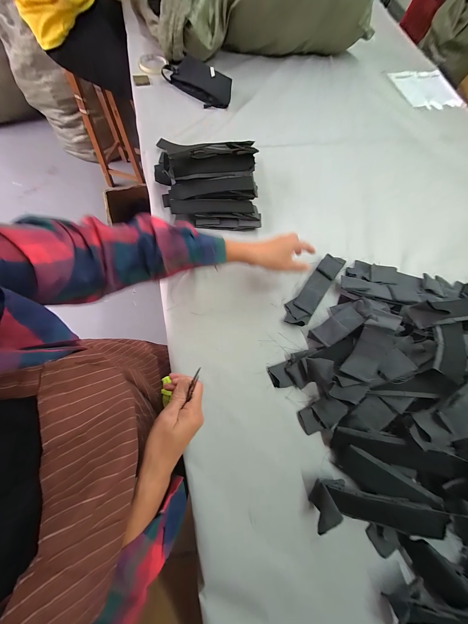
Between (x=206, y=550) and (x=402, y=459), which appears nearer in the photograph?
(x=206, y=550)

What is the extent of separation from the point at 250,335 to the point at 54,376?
0.974ft

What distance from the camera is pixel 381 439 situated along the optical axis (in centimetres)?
33.3

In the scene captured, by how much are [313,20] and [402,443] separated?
49.19 inches

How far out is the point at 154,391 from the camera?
38.4 cm

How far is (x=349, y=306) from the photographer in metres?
0.420

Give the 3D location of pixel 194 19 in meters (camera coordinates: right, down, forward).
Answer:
(-0.112, -0.824, 0.568)

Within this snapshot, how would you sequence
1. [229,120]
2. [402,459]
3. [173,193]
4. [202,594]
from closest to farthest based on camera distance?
1. [202,594]
2. [402,459]
3. [173,193]
4. [229,120]

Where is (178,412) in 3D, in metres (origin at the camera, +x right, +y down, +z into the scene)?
(-0.074, 0.134, 0.271)

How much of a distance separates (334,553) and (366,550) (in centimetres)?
5.6

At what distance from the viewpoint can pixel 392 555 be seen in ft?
1.025

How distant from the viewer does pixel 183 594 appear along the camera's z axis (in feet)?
1.220

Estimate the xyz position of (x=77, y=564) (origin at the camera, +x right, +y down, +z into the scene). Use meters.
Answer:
(-0.121, 0.196, 0.157)

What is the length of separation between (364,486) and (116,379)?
1.324 feet

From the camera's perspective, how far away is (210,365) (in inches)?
14.88

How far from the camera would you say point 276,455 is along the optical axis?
0.340 metres

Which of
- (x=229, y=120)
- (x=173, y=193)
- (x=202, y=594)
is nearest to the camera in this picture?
(x=202, y=594)

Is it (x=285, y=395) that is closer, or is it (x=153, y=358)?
(x=285, y=395)

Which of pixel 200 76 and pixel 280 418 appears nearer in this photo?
pixel 280 418

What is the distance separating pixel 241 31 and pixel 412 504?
1.282 meters

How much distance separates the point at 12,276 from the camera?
0.185 m

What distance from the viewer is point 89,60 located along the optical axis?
0.780 m

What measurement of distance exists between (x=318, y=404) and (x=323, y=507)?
141mm
